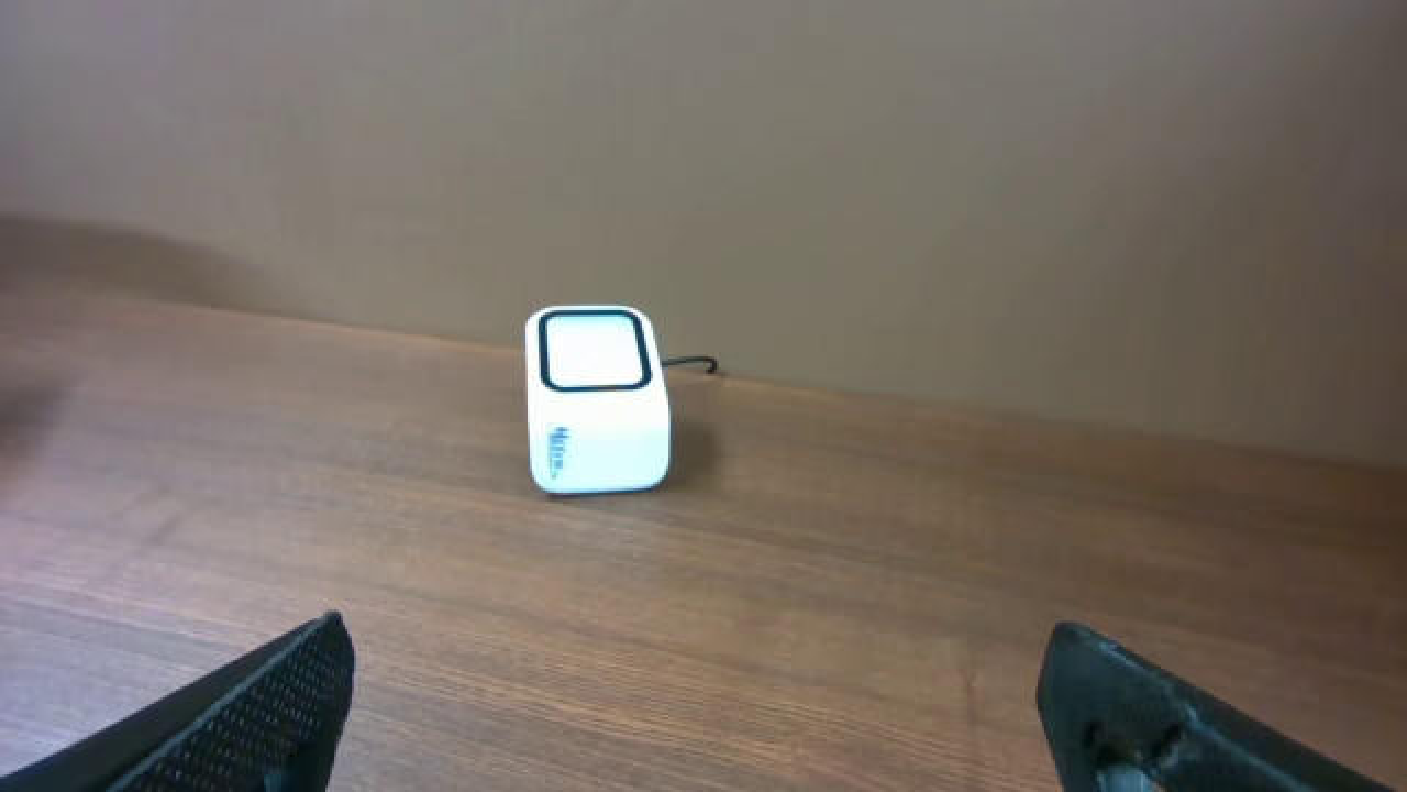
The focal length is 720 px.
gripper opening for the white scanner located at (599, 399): 3 in
